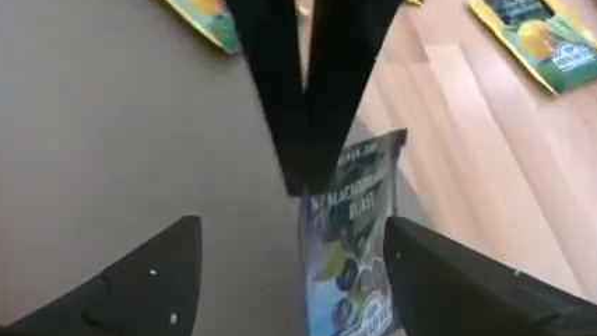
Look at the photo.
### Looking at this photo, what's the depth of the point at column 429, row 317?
0.088 m.

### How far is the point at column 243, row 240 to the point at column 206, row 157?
0.039 m.

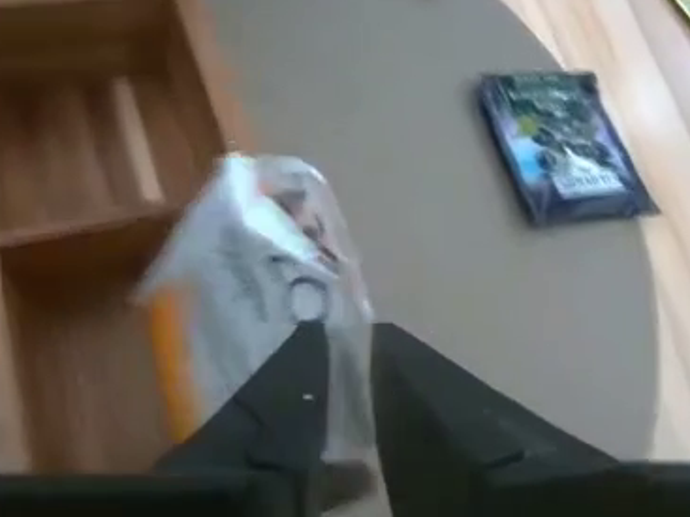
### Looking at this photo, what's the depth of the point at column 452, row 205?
0.244 m.

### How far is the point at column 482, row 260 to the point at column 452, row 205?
0.025 m.

